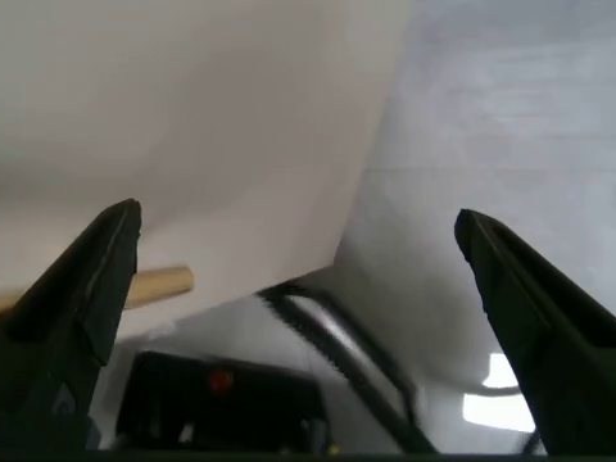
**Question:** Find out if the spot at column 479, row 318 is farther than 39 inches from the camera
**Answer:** Nope

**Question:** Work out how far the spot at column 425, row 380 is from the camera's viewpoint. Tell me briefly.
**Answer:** Depth: 27.3 inches.

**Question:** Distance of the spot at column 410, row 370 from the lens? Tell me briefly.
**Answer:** Around 27.6 inches.

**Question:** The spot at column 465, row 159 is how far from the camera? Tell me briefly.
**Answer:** The spot at column 465, row 159 sits about 26.4 inches away.

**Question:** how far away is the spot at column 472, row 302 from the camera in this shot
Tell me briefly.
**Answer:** The spot at column 472, row 302 sits about 26.5 inches away.

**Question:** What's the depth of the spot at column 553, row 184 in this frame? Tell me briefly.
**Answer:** That's 25.1 inches.

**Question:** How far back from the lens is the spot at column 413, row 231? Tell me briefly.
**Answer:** The spot at column 413, row 231 sits about 27.3 inches away.

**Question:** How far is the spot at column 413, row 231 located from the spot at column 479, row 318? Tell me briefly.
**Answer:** My estimate is 6.5 inches.

